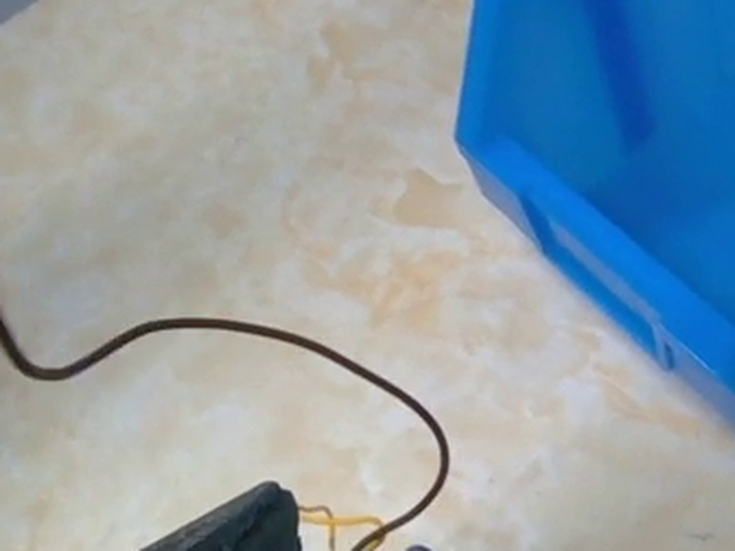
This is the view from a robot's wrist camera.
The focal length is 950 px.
which is nearer, the surface at column 38, row 71 or the surface at column 572, row 364
Tell me briefly. Closer: the surface at column 572, row 364
Need the closer of the surface at column 714, row 84 and the surface at column 722, row 364 to the camera. Tell me briefly. The surface at column 722, row 364.
If I'm looking through this camera, how far away is the surface at column 491, row 503? Roughly is fine. Tell me briefly. Roughly 32 centimetres from the viewpoint.
please estimate depth for the surface at column 1, row 420
Roughly is fine. Tell me briefly. 44 centimetres, roughly.
How far is the surface at column 66, row 267 from me, looking through this camera? Roughly is fine. Tell me briefly. 48 centimetres.
